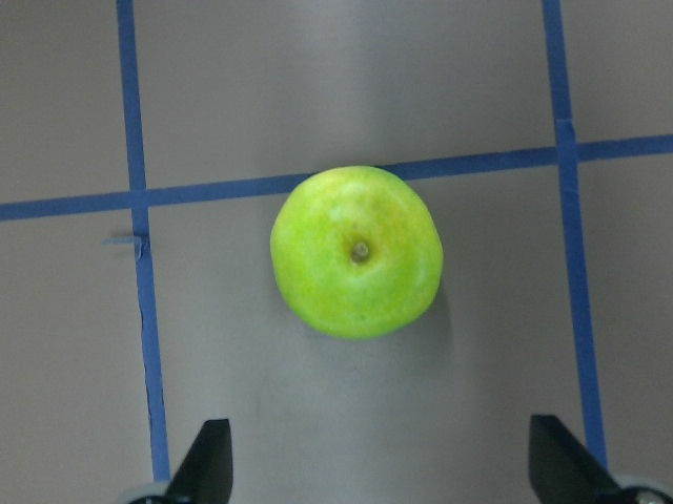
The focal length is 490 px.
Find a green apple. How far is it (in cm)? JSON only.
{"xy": [359, 256], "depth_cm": 21.1}
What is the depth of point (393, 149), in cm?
25.7
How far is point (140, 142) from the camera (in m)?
0.265
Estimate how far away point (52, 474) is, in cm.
26.6
